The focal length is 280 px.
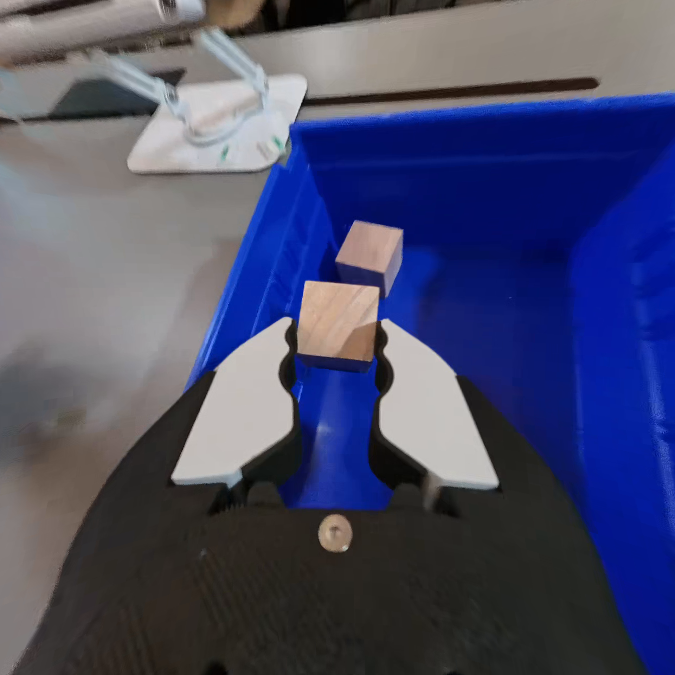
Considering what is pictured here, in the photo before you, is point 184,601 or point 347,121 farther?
point 347,121

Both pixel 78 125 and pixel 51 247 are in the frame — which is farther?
pixel 78 125

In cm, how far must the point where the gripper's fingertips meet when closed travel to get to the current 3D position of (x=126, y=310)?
25.7

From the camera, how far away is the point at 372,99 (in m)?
0.332

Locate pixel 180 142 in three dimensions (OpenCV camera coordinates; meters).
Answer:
(-0.206, -0.256, 0.372)

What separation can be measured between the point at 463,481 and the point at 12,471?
367 millimetres

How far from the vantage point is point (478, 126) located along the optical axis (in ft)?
0.510

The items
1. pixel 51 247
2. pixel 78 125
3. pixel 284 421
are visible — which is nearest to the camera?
pixel 284 421

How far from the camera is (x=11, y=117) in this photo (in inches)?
19.70

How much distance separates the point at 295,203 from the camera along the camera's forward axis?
0.186m

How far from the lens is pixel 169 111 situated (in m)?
0.404

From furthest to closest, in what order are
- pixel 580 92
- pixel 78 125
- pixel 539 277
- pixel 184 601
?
1. pixel 78 125
2. pixel 580 92
3. pixel 539 277
4. pixel 184 601

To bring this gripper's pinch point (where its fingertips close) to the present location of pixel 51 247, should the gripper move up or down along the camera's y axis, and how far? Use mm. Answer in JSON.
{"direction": "up", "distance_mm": 104}

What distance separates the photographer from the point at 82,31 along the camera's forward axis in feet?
0.707

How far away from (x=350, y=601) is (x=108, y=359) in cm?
31.4

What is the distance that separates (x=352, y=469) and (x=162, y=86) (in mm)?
507

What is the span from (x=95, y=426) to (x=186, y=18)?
1.059ft

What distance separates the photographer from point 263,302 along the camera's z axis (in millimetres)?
162

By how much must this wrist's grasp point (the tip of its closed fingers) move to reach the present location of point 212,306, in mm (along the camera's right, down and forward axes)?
(-117, -23, 122)

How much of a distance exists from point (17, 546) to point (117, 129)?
1.707 feet

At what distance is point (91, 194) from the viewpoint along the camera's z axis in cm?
37.4

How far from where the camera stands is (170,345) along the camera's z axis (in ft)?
0.854

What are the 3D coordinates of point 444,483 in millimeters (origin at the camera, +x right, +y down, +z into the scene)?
(24, 33, 63)

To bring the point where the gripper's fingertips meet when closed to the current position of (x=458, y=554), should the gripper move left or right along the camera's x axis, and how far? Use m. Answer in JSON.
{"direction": "right", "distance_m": 0.021}

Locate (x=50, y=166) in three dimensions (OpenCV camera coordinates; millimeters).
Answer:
(-428, -255, 422)

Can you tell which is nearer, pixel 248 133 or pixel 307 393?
pixel 307 393

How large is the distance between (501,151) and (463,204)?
0.038 meters
